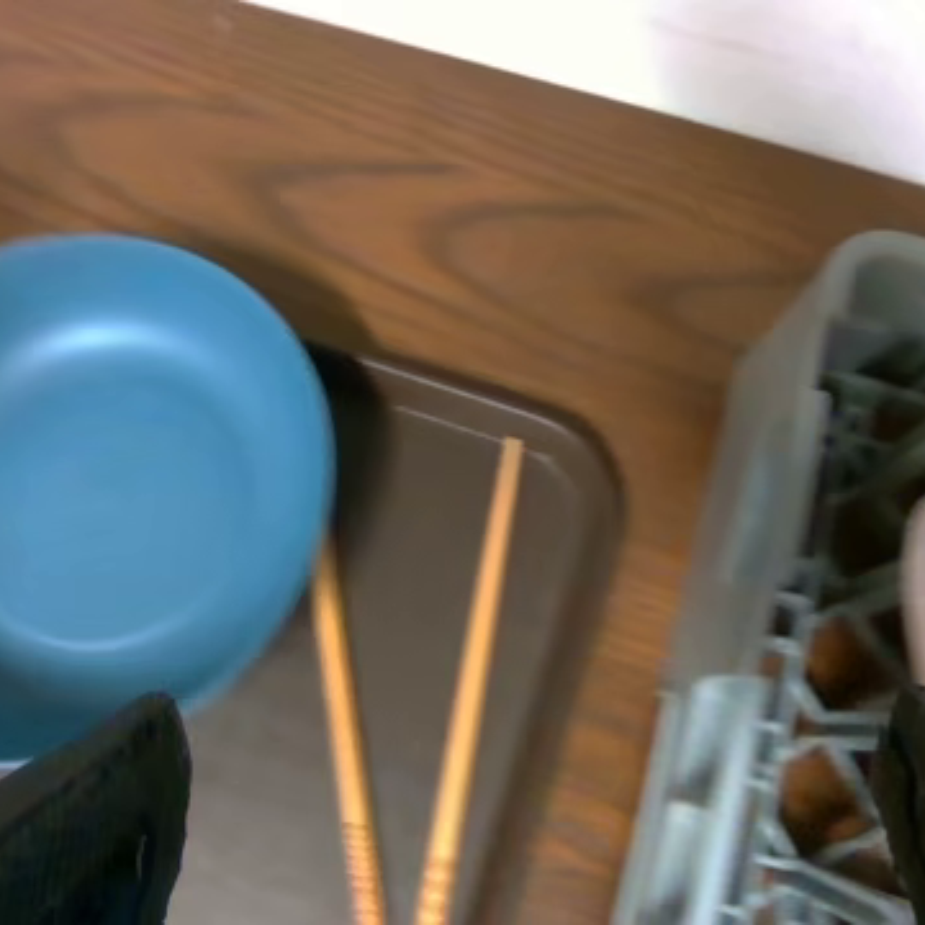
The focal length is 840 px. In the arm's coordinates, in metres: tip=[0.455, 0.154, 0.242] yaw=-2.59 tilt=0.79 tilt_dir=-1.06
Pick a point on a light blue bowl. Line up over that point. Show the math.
Light blue bowl: at (55, 484)
Where the gripper would land: (494, 768)
Error right in the picture ≈ -0.187 m
Error up in the picture ≈ 0.110 m
Picture right, in the arm's axes = (cos(yaw), sin(yaw)) = (cos(-2.59), sin(-2.59)) = (-0.852, -0.524)
Picture up, in the arm's axes = (-sin(yaw), cos(yaw)) = (0.524, -0.852)
Move = error right × picture right + error up × picture up = -0.187 × (-0.852, -0.524) + 0.110 × (0.524, -0.852) = (0.217, 0.004) m
New position = tip + move = (0.455, 0.154) + (0.217, 0.004) = (0.672, 0.158) m
Distance to move = √(0.217² + 0.004²) = 0.217 m
Lined up before the move (within 0.02 m)? 0.217 ≥ 0.02, so no
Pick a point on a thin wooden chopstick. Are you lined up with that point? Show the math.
Thin wooden chopstick: at (507, 484)
Where the gripper would land: (494, 768)
Error right in the picture ≈ 0.004 m
Error up in the picture ≈ 0.115 m
Picture right, in the arm's axes = (cos(yaw), sin(yaw)) = (cos(-2.59), sin(-2.59)) = (-0.852, -0.524)
Picture up, in the arm's axes = (-sin(yaw), cos(yaw)) = (0.524, -0.852)
Move = error right × picture right + error up × picture up = 0.004 × (-0.852, -0.524) + 0.115 × (0.524, -0.852) = (0.057, -0.100) m
New position = tip + move = (0.455, 0.154) + (0.057, -0.100) = (0.512, 0.054) m
Distance to move = √(0.057² + (-0.100)²) = 0.115 m
Lined up (within 0.02 m)? 0.115 ≥ 0.02, so no
